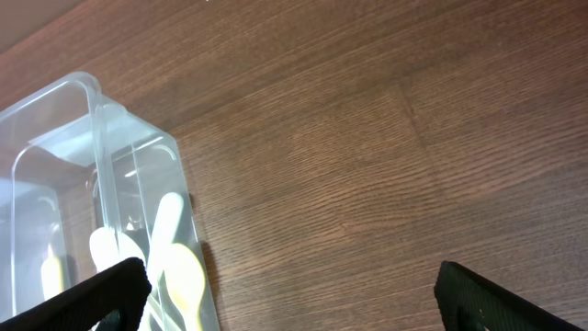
Q1. How far forward along the gripper's axis does the pale yellow utensil near [182, 269] sit relative to the gripper's fingertips, in inches? Roughly is fine. Use a full sentence.
A1. The forward distance from the fingertips along the tool axis to the pale yellow utensil near [182, 269] is 4 inches.

Q2. How far should you strafe to line up with the pale yellow utensil near [182, 269], in inches? Roughly is fine. Use a full sentence.
A2. Relative to the jaws, the side-to-side position of the pale yellow utensil near [182, 269] is 3 inches to the left.

